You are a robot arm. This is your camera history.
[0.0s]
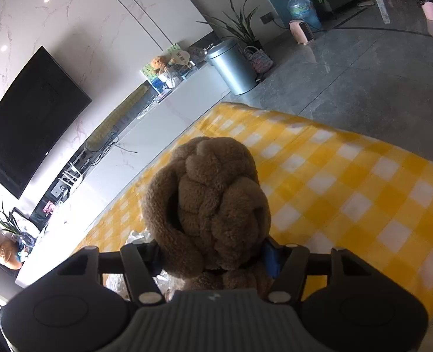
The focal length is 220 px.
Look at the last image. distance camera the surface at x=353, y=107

Roughly 0.82 m.

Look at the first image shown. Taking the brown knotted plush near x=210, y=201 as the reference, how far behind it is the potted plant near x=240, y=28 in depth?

Roughly 1.45 m.

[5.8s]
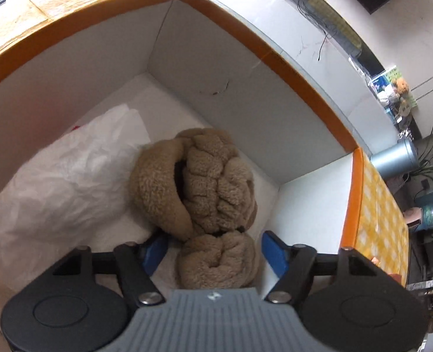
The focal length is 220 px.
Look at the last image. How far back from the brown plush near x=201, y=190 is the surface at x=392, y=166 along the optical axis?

Roughly 1.12 m.

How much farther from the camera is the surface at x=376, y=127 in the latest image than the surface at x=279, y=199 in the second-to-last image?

1.06 m.

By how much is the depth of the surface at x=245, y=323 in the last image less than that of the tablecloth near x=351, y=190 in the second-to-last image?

0.17 m.

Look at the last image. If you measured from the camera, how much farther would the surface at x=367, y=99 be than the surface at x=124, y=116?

Roughly 1.11 m.

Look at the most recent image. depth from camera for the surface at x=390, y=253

Roughly 0.38 m.

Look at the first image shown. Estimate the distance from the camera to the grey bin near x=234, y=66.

Roughly 1.41 m.

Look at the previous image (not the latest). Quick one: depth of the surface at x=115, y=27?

Roughly 1.32 m.

